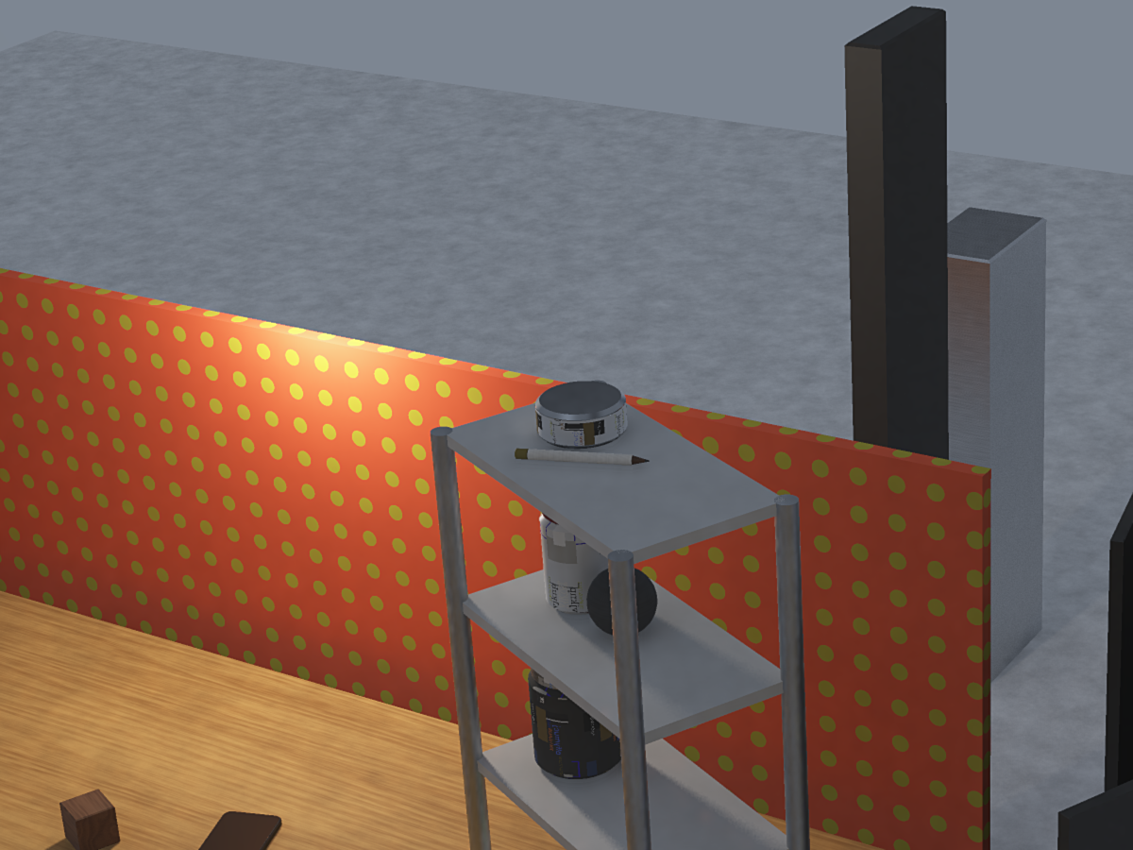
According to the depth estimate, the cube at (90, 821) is 2.8 meters from the camera.
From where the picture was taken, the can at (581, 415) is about 2.4 meters away.
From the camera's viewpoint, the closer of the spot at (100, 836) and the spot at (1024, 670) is the spot at (100, 836).
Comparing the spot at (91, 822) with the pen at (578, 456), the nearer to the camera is the pen at (578, 456).
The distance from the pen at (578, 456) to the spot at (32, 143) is 5.6 meters.
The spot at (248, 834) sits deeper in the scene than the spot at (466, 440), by 0.4 meters.
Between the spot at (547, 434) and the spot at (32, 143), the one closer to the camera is the spot at (547, 434).
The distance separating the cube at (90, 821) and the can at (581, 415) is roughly 0.8 meters.
